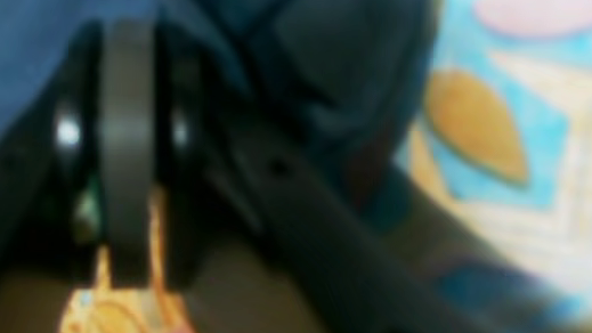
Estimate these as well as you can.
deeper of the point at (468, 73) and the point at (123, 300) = point at (123, 300)
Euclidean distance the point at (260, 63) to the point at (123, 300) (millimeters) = 58
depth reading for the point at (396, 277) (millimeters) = 69
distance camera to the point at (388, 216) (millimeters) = 102
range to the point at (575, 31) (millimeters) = 90
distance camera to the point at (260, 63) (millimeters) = 99
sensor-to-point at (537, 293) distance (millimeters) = 95
